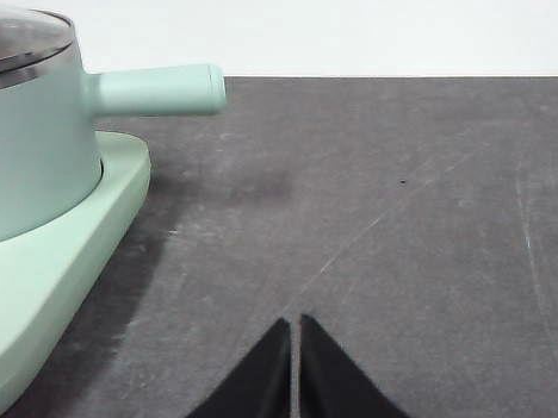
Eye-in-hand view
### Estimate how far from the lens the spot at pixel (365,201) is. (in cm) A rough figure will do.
Depth: 43 cm.

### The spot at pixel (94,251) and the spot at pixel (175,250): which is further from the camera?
The spot at pixel (175,250), it's more distant.

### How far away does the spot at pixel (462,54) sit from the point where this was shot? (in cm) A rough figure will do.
It's 68 cm away.

